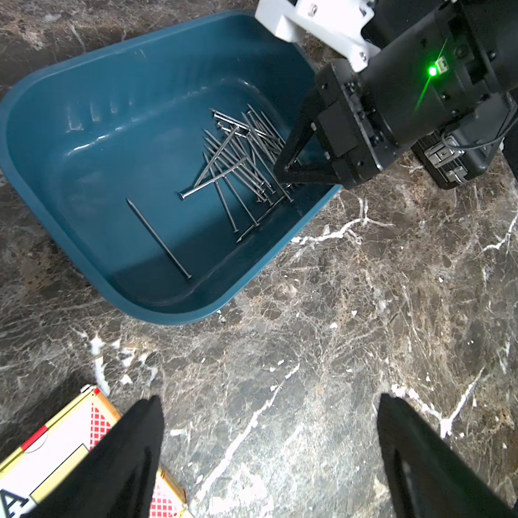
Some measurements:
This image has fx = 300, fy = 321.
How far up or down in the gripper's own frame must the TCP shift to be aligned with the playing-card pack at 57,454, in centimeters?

In the gripper frame, the vertical correction needed to align with the playing-card pack at 57,454 is 8.5 cm down.

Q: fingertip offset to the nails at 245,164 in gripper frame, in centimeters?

The move is 2.6 cm to the left, 1.6 cm up and 22.9 cm forward.

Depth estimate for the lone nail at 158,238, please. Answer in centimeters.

I'd estimate 23.6 cm.

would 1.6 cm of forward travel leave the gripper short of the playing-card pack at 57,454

Yes.

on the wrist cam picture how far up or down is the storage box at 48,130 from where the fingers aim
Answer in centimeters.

About 5.8 cm up.

